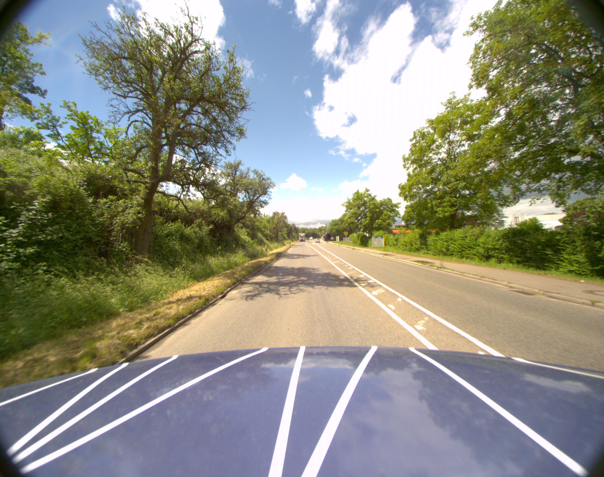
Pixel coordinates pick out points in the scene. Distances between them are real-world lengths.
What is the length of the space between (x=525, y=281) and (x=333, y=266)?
25.1ft

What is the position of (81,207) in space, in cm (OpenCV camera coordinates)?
(-719, -107, 687)

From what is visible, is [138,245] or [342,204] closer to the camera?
[138,245]

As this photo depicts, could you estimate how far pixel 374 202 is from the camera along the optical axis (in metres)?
34.0

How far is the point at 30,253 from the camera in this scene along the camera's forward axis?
5579mm

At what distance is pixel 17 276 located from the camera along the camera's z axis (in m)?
5.41

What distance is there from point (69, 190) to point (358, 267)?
11.9 meters

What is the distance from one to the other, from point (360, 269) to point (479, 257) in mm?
7793

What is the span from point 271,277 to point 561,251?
469 inches

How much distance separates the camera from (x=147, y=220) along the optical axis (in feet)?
28.4

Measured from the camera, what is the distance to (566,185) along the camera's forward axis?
716cm

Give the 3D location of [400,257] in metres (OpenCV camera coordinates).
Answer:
(8.05, 1.34, 17.60)

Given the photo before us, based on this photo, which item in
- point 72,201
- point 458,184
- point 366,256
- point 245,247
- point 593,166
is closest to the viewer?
point 72,201

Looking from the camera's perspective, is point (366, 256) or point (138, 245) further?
point (366, 256)

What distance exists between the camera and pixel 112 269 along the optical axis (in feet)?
24.5

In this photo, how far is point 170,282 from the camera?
7.12m

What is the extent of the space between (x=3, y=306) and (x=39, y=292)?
1.20 meters

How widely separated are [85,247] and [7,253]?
2420 millimetres

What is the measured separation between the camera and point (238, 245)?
20.2 meters

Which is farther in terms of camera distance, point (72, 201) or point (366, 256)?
point (366, 256)

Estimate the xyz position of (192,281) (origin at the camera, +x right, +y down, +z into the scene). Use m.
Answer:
(-4.51, 1.66, 8.62)

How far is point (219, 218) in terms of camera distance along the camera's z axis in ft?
56.9

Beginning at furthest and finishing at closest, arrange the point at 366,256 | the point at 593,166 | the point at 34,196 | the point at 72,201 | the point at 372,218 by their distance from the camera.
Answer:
the point at 372,218
the point at 366,256
the point at 593,166
the point at 72,201
the point at 34,196
